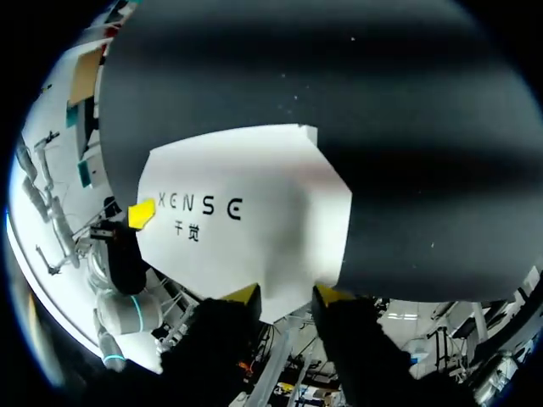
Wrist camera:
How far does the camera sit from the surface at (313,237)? 118 mm.
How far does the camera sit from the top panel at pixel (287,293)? 129 mm.
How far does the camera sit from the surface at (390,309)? 1215 mm.
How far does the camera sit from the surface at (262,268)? 132 mm.
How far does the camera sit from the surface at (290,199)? 119 mm.
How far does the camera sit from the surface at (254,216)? 129 mm.
